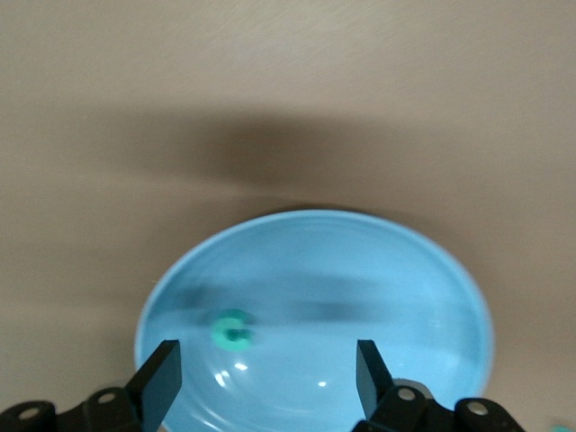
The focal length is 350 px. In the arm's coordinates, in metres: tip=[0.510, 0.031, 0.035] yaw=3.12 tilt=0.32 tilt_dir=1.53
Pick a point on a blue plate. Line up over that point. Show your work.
Blue plate: pixel (268, 303)
Going straight down, the gripper lands at: (273, 297)
Gap right in the image ≈ -0.003 m
Gap up in the image ≈ -0.004 m
Image right, in the arm's axes = (cos(yaw), sin(yaw)) = (cos(3.12), sin(3.12)) = (-1.000, 0.022)
Image up, in the arm's axes = (-sin(yaw), cos(yaw)) = (-0.022, -1.000)
Move = gap right × image right + gap up × image up = -0.003 × (-1.000, 0.022) + (-0.004) × (-0.022, -1.000) = (0.003, 0.004) m
Goal = tip + move = (0.510, 0.031) + (0.003, 0.004) = (0.513, 0.035) m
Distance to move = √(0.003² + 0.004²) = 0.005 m
Lined up to begin with (within 0.02 m)? 0.005 < 0.02, so yes
